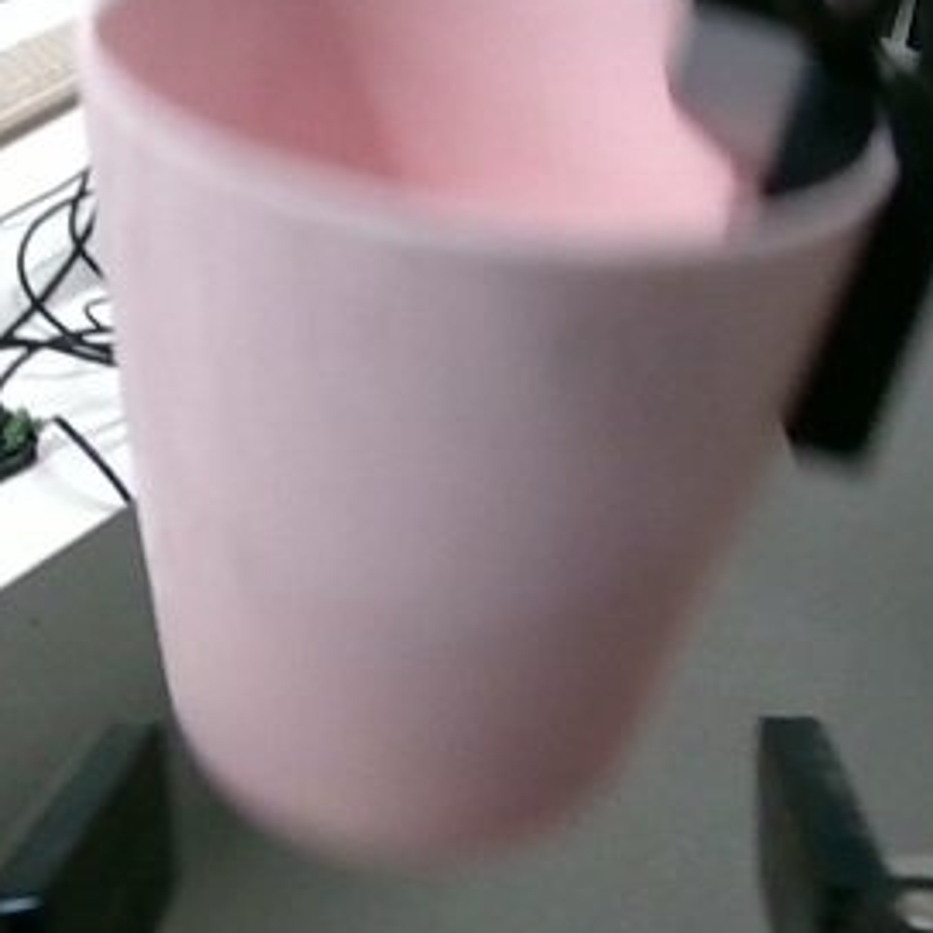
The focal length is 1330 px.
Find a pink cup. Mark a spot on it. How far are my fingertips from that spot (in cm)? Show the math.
Where the fingertips would meet: at (466, 828), depth ≈ 16.4 cm
Pink cup: at (464, 327), depth ≈ 11.7 cm
Ahead = object depth − fingertip depth = 11.7 − 16.4 = -4.7 cm
Right of the fingertips ≈ 0.3 cm
Down from the fingertips ≈ -6.2 cm
Total distance = √(ahead² + right² + down²) = √((-4.7)² + 0.3² + (-6.2)²) = 7.8 cm
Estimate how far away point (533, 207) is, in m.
0.185
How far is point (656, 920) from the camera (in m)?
0.558
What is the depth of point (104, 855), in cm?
13.3
